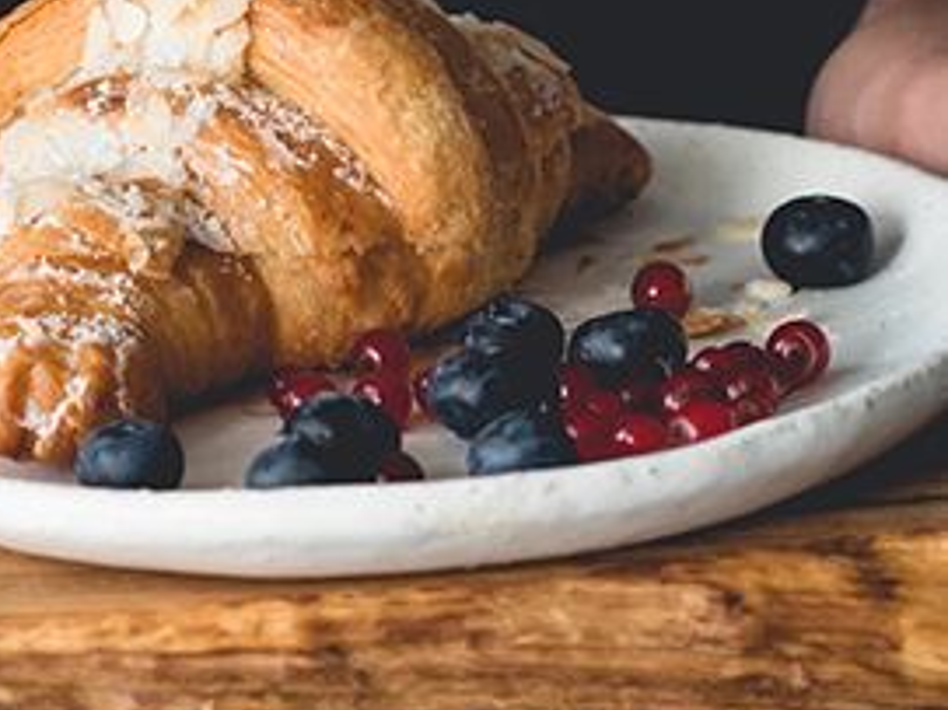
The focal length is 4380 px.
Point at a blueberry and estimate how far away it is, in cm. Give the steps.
Pixel: (484, 389)
Edges: (432, 396), (554, 375)
Apparent size = √((554 − 432)² + (396 − 375)²) = 124 px
True size ≈ 1.8 cm
Depth = focal length × true size ÷ apparent size = 4380 × 1.8 ÷ 124 = 63.6 cm
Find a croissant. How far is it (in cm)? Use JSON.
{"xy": [225, 180], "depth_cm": 65.0}
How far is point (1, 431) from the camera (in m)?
0.609
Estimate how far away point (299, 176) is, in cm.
64.9
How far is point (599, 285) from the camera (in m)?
0.687
